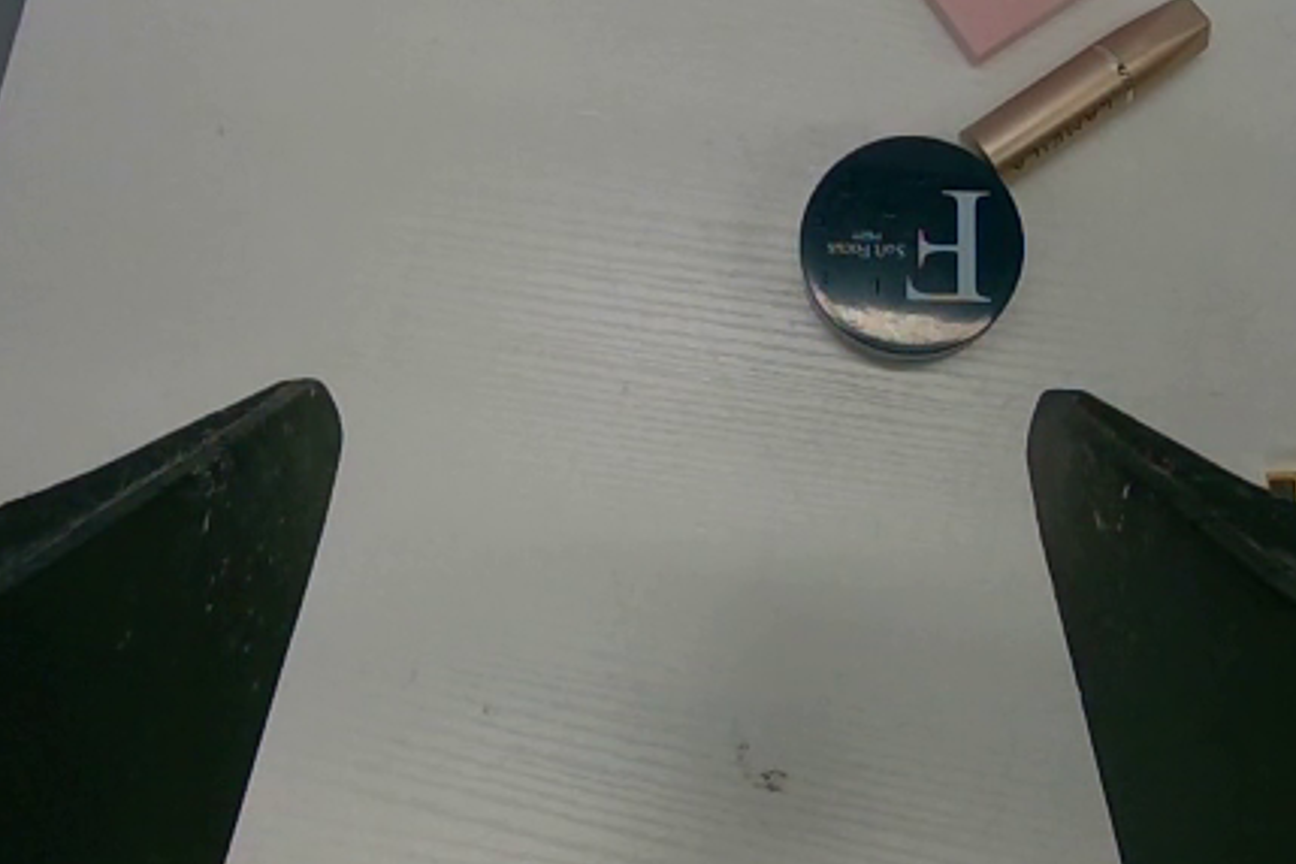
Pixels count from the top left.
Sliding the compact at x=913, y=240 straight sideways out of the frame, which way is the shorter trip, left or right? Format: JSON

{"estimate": "right"}

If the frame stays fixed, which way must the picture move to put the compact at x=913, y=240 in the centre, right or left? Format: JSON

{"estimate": "left"}

